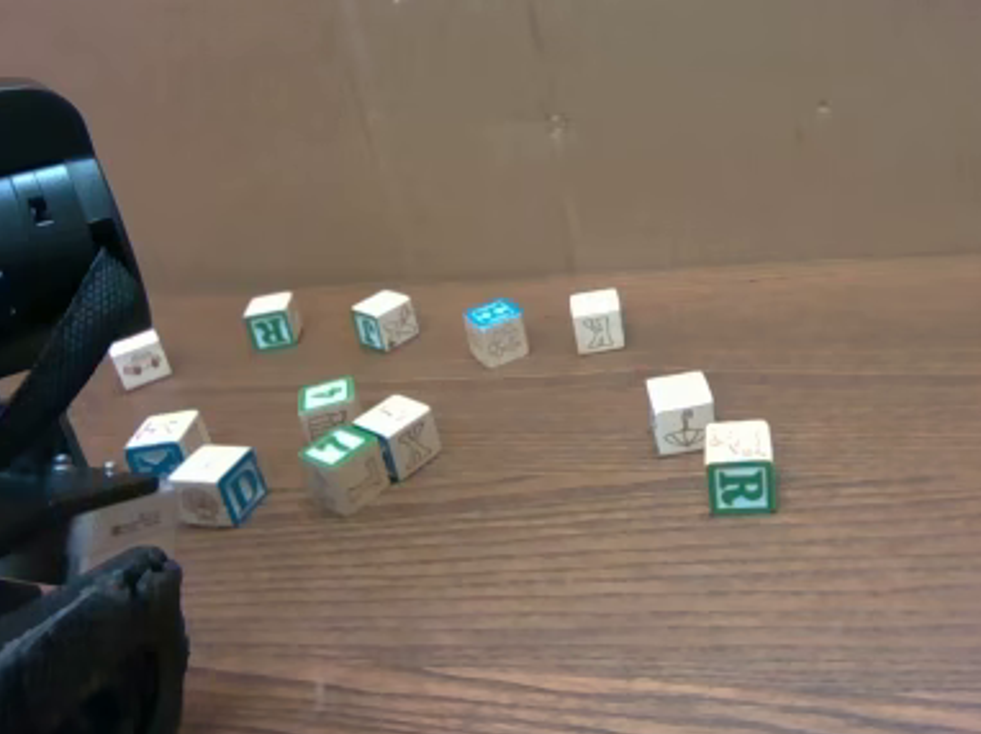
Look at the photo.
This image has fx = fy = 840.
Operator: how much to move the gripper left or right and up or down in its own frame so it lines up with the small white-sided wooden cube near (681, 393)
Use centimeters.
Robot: Right by 3.0 cm / down by 15.5 cm
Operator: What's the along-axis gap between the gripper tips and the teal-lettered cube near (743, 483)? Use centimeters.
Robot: Approximately 23.6 cm
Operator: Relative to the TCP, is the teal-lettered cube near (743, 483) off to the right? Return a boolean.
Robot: True
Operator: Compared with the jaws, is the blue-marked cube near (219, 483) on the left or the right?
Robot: Left
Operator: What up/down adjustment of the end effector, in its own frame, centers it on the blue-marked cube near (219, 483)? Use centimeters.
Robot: Down by 18.8 cm
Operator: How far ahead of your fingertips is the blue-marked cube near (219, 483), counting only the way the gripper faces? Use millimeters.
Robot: Approximately 261 mm
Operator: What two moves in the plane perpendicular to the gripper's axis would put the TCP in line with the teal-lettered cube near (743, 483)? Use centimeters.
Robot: Right by 5.5 cm / down by 16.6 cm
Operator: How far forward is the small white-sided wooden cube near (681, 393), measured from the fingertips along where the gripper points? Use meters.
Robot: Approximately 0.294 m
